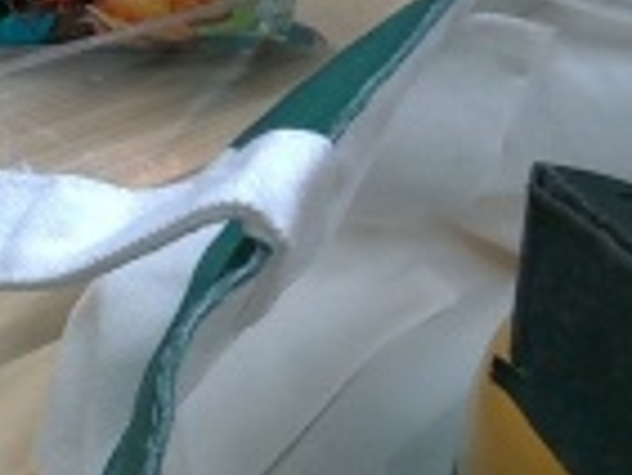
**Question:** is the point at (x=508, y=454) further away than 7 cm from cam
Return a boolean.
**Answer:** True

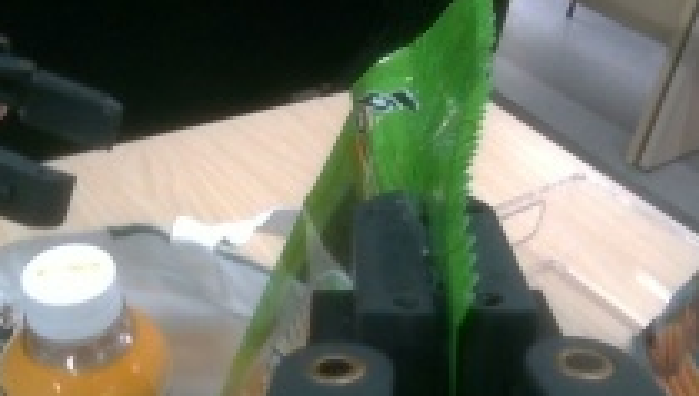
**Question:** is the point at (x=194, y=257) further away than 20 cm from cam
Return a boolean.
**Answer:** True

